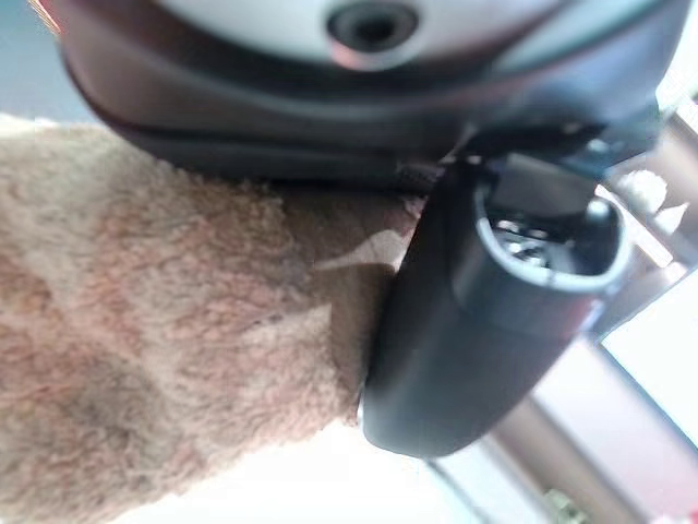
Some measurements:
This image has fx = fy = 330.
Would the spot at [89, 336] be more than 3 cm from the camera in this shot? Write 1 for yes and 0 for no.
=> 1
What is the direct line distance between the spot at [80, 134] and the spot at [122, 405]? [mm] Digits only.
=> 54
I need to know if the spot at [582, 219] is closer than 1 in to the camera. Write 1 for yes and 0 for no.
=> 0
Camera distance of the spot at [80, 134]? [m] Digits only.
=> 0.065
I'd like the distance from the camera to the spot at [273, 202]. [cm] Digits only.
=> 6.8
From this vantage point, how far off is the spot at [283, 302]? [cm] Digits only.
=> 6.9
